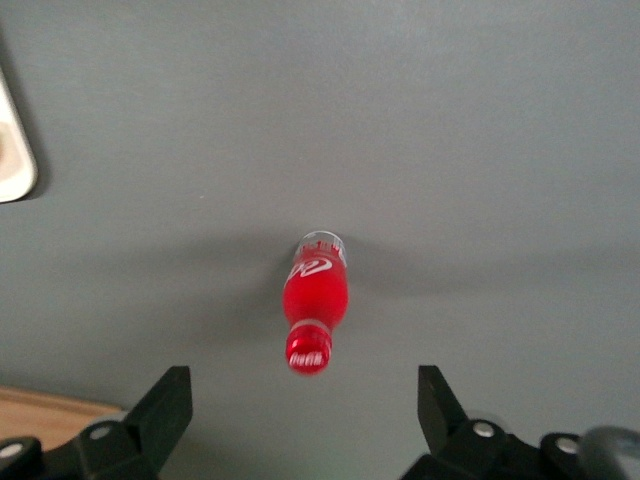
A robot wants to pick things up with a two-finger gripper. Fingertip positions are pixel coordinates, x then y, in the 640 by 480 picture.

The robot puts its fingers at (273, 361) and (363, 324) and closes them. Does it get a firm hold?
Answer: Yes

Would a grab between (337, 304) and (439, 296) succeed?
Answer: No

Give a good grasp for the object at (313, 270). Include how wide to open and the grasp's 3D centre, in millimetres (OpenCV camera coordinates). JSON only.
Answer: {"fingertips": [[273, 316], [350, 323]], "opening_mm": 49, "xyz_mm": [-8, 50, 243]}

